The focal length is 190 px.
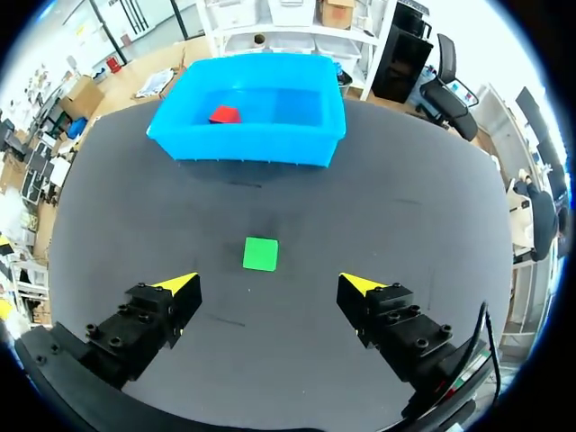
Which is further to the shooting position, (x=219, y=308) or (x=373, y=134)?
(x=373, y=134)

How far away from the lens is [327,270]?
187mm

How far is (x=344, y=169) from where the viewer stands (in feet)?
0.72

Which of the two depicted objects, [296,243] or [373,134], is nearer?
[296,243]

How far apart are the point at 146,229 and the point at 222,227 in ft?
0.38

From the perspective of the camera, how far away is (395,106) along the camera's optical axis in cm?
118.9

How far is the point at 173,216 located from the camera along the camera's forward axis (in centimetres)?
21.5

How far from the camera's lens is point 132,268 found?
7.58 inches

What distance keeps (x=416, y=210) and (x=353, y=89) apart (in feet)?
4.89

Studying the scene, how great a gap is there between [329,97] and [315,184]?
0.11m

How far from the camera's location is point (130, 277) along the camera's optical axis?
189 millimetres

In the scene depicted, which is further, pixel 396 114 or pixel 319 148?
pixel 396 114

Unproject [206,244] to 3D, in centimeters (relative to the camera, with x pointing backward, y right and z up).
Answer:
(-20.2, -7.9, -3.8)

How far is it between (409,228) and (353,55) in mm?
1297

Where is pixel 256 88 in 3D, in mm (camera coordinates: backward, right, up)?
(-273, -34, 205)

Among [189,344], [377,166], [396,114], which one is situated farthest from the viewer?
[396,114]

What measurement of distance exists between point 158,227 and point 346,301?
0.23 metres

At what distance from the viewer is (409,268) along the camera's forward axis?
0.18 m

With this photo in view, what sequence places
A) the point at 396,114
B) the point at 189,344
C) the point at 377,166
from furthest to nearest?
the point at 396,114
the point at 377,166
the point at 189,344

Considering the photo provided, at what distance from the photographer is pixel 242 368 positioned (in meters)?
0.15

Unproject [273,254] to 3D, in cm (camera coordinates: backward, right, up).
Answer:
(-16.7, -0.4, -3.9)

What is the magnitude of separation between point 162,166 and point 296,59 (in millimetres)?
254

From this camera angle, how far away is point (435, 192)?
0.20 meters
